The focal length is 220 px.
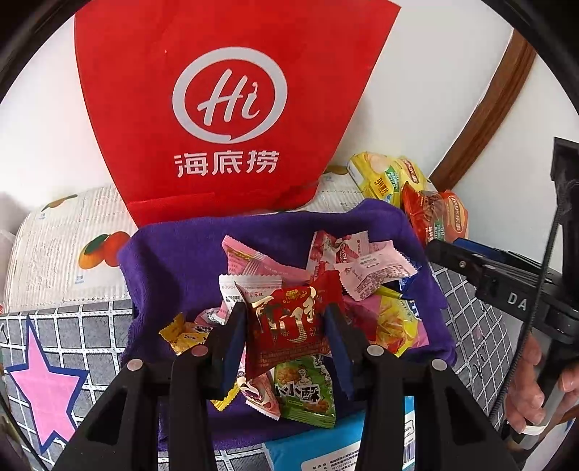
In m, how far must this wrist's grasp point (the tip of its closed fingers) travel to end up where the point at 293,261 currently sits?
0.118

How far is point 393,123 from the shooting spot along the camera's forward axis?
333 mm

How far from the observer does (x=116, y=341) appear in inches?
6.29

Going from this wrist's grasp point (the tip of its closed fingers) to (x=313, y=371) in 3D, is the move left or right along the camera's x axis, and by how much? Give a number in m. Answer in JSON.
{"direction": "right", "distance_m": 0.022}

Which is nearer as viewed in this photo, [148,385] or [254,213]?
[148,385]

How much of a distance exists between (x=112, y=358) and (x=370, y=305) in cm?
25.6

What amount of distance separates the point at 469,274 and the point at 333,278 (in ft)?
0.321

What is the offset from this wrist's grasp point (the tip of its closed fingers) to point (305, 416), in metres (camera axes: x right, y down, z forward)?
(0.016, 0.097, 0.011)

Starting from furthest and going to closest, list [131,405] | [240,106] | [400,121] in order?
[400,121], [240,106], [131,405]

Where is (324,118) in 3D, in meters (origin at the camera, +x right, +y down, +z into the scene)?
(0.034, -0.116, 0.167)

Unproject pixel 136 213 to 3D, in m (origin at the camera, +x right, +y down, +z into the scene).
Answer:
(-0.162, -0.041, 0.201)

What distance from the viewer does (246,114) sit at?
0.145 metres

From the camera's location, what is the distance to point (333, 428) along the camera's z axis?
126 millimetres

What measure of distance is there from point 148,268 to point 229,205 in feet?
0.360

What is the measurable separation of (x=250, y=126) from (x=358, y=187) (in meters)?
0.247

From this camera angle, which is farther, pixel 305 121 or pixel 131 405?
pixel 305 121

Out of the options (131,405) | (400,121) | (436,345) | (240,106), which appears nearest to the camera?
(131,405)

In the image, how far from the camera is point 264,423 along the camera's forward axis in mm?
148

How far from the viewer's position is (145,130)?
128 mm

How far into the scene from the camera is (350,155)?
37.8 cm

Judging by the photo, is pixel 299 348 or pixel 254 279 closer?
pixel 299 348

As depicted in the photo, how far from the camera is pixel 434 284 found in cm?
23.6

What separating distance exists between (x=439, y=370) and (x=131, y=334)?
7.49 inches

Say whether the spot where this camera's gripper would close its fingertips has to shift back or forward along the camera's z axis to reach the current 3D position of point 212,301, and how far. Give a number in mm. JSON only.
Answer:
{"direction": "forward", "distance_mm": 75}

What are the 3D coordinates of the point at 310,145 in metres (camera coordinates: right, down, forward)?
(0.024, -0.099, 0.192)

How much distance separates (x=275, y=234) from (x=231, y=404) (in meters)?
0.177

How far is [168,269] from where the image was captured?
0.656ft
